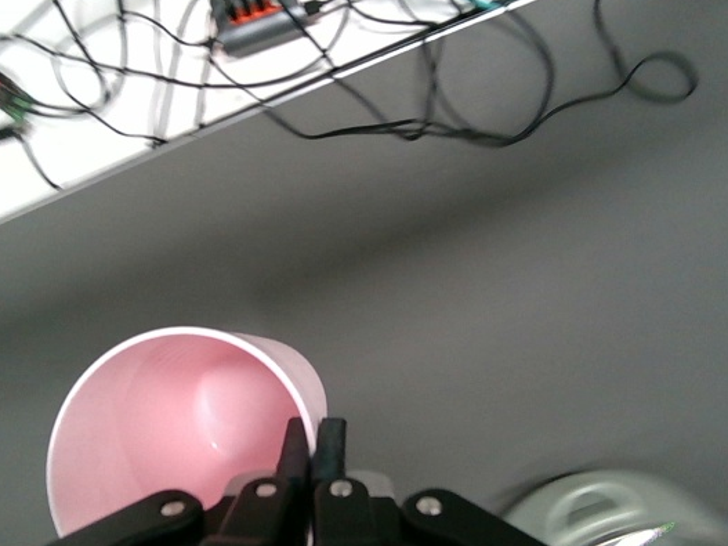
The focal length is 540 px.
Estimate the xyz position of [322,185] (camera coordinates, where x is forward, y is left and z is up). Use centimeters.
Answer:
(56.5, 4.4, 9.2)

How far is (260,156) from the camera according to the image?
0.57 meters

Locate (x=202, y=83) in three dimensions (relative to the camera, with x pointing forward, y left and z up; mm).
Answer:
(567, 175, 205)

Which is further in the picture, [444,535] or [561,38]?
[561,38]

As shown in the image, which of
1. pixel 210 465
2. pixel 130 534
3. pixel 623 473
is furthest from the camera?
pixel 623 473

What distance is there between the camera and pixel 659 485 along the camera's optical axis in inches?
20.74

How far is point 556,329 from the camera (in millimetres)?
562

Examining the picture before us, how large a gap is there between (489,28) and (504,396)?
0.39 meters

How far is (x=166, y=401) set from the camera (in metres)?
0.19

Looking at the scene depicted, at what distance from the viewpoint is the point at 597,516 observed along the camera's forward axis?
17.58 inches

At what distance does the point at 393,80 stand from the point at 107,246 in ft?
1.16

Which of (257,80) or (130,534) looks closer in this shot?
(130,534)

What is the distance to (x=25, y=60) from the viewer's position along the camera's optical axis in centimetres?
56.7

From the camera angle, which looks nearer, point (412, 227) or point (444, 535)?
point (444, 535)

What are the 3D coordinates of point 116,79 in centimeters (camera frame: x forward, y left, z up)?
(56.7, 27.0, 21.1)

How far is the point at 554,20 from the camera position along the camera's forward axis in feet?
1.87

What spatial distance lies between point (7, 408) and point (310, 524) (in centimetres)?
57.0

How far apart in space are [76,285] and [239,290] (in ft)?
0.58

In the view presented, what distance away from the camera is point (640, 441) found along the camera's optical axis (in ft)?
1.84

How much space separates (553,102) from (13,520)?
0.73 meters

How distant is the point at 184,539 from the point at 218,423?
104 millimetres

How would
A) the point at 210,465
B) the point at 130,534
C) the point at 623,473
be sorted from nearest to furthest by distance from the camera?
the point at 130,534
the point at 210,465
the point at 623,473

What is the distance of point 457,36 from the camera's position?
22.38 inches
